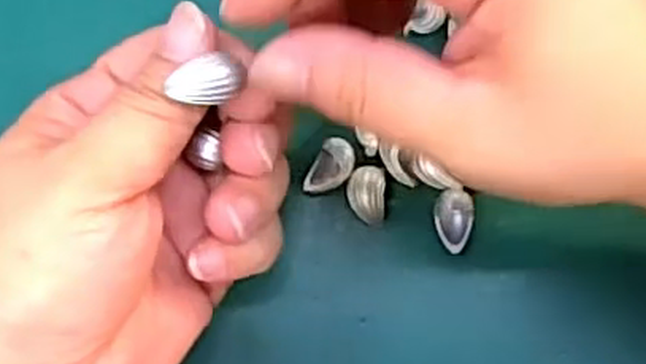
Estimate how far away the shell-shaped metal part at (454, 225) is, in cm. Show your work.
Edge pixels: (454, 188), (454, 255)
Physical size ≈ 2.2 cm
Apparent size = 255 − 188 = 67 px
Focal length ≈ 900 px
Depth = focal length × physical size ÷ apparent size = 900 × 2.2 ÷ 67 = 29.6 cm
